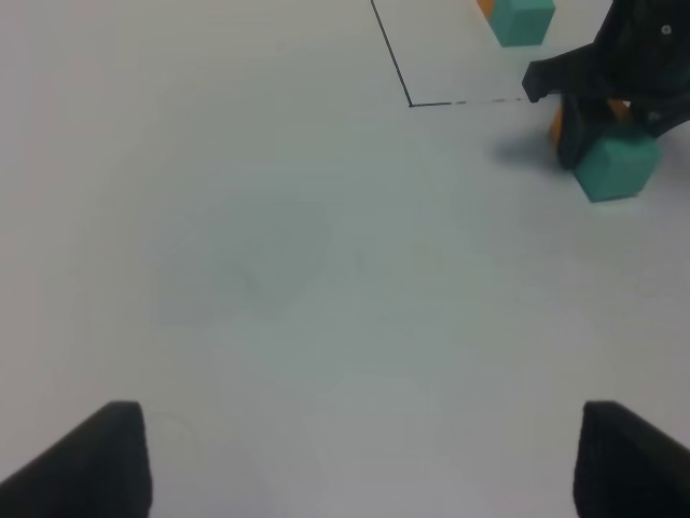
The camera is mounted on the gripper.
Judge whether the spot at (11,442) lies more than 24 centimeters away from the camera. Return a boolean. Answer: True
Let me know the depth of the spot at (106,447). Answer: 9.8 centimeters
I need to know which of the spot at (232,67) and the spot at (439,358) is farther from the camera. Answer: The spot at (232,67)
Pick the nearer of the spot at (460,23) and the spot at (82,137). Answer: The spot at (82,137)
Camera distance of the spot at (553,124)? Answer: 51.8 centimeters
